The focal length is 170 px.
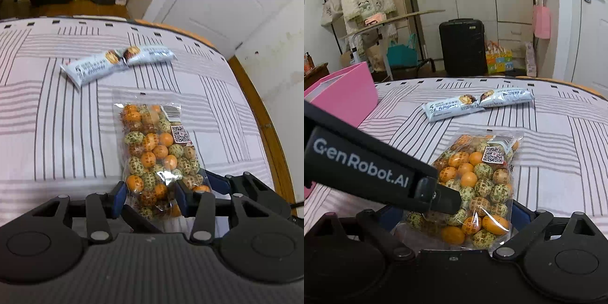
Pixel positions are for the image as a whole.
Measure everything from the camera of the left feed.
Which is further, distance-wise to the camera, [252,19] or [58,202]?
[252,19]

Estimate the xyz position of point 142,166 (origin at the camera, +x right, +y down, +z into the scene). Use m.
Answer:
(-0.009, 0.013, 0.156)

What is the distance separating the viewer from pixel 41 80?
181mm

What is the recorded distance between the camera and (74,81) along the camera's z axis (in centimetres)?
18.6

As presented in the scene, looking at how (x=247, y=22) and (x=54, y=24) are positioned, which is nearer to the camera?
(x=54, y=24)

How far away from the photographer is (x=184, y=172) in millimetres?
166

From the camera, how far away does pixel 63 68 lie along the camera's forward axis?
0.187m

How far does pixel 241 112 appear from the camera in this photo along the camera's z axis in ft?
1.103

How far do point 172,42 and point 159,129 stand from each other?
0.268 m

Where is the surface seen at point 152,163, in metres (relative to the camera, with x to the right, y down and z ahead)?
(0.001, 0.010, 0.156)

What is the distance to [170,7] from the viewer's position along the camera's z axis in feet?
2.850

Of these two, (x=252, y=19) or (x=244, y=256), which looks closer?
(x=244, y=256)

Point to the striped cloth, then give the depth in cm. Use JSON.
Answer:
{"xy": [31, 140], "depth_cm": 15.4}

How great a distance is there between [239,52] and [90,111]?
1.738 metres

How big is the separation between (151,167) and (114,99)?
4.40 inches

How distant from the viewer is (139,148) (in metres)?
0.162

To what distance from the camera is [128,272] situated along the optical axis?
0.044m

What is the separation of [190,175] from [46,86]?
0.202 meters
